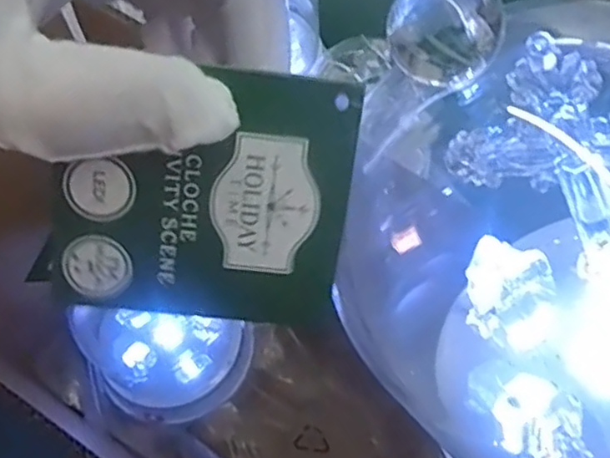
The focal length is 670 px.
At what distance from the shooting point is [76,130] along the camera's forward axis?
138mm

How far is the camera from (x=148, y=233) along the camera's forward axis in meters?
0.164

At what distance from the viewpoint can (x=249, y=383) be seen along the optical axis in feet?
2.079

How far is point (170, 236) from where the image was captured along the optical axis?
16.4 cm

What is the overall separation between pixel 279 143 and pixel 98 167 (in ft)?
0.140

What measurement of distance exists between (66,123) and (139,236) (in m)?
0.037

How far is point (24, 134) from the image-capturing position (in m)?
0.136

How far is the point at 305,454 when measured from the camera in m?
0.608

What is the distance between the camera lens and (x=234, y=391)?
0.629 m

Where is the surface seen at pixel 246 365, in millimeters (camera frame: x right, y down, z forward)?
(-55, 128, 627)

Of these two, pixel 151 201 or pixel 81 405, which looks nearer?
pixel 151 201

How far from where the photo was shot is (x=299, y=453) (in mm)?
609

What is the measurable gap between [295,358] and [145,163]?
50.1 cm

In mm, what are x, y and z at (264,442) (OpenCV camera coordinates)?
(-37, 195, 610)

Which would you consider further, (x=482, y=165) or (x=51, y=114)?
(x=482, y=165)

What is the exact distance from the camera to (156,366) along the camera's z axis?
615mm

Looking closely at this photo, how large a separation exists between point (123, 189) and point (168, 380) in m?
0.485

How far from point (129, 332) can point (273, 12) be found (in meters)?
0.520

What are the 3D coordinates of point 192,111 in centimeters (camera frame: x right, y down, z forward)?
(-2.4, -2.5, 14.1)

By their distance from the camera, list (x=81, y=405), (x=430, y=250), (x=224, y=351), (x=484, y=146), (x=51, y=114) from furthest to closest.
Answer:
(x=224, y=351), (x=81, y=405), (x=430, y=250), (x=484, y=146), (x=51, y=114)

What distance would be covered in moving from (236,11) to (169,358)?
0.499m

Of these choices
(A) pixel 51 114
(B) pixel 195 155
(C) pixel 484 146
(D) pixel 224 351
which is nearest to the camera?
(A) pixel 51 114

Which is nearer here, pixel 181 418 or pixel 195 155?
pixel 195 155
